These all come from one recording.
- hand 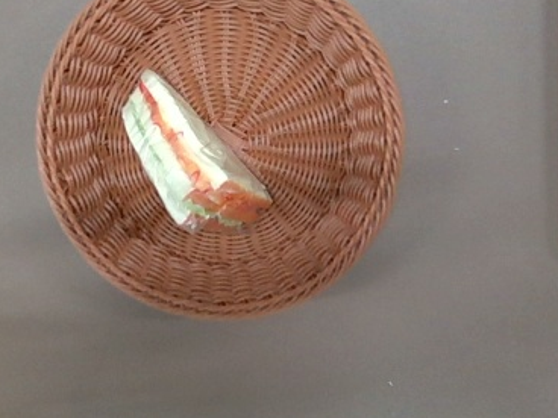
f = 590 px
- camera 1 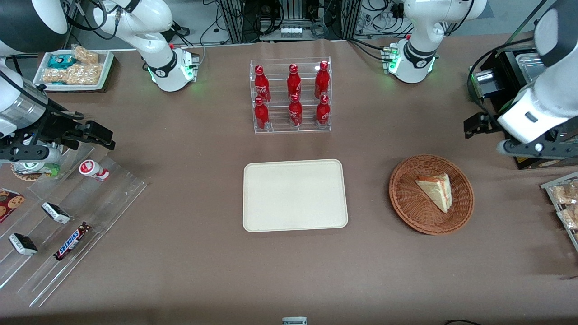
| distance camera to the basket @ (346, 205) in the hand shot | 20.2 in. |
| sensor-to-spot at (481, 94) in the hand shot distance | 20.6 in. |
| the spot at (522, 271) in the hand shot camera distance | 22.1 in. |
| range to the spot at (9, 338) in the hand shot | 22.0 in. |
